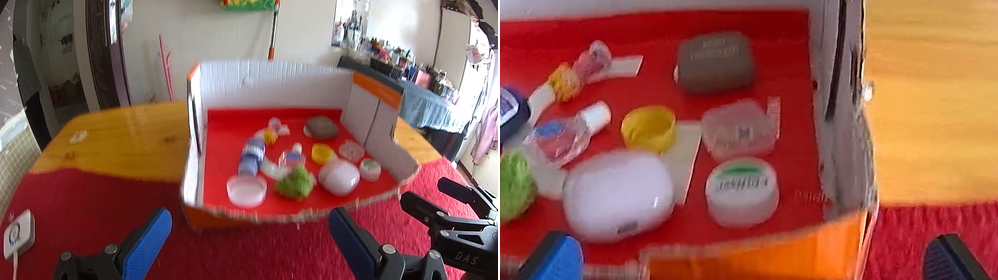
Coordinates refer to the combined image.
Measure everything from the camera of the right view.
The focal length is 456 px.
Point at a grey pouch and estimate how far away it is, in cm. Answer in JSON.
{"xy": [715, 61], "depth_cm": 28.3}
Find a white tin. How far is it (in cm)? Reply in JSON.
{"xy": [743, 189], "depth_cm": 19.6}
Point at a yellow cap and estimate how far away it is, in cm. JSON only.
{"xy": [649, 127], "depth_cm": 25.5}
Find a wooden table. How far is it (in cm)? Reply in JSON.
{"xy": [996, 83], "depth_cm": 30.3}
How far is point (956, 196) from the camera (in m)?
0.219
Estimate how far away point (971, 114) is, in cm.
27.3
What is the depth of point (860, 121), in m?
0.184
